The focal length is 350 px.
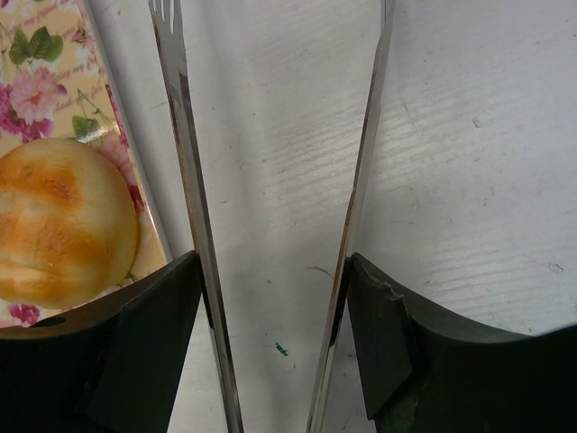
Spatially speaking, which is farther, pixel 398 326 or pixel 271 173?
pixel 271 173

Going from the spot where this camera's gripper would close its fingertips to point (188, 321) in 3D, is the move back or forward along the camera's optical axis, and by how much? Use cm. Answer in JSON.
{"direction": "back", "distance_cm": 1.9}

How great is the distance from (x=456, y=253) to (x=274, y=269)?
8.2 cm

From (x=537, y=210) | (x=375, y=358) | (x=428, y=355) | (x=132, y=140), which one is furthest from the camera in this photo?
(x=132, y=140)

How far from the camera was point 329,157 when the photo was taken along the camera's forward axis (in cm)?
16.0

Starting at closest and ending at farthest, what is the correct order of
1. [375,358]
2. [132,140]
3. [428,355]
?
[428,355] → [375,358] → [132,140]

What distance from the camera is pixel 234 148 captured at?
17.2cm

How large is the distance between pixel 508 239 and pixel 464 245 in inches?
0.66

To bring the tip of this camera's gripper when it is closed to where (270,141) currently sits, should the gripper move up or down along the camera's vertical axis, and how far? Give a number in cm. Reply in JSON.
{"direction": "up", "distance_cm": 5.5}

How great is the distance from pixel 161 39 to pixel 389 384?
18.3cm

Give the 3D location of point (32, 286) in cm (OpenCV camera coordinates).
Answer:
(-11.1, 2.8, 15.1)

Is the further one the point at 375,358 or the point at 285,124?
the point at 285,124

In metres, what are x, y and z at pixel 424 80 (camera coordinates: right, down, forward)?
(0.057, -0.059, 0.147)

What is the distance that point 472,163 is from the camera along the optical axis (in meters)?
0.145

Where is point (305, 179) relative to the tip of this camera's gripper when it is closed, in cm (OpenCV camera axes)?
(1.4, -3.6, 1.5)

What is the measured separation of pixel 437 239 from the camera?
0.151 metres

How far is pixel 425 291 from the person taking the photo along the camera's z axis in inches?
6.08

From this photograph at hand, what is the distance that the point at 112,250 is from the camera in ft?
0.532

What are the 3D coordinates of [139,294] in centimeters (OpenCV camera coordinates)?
(-4.1, 2.0, 9.6)

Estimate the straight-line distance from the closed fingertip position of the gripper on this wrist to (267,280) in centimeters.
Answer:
2.7

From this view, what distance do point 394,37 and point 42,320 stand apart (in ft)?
0.520

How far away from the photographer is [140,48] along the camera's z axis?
18.0 cm

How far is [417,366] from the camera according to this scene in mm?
69

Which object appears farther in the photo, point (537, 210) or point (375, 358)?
point (537, 210)

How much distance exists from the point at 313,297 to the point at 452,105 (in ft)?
0.339

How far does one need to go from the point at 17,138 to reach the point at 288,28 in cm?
16.5

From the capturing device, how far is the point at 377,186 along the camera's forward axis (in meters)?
0.156
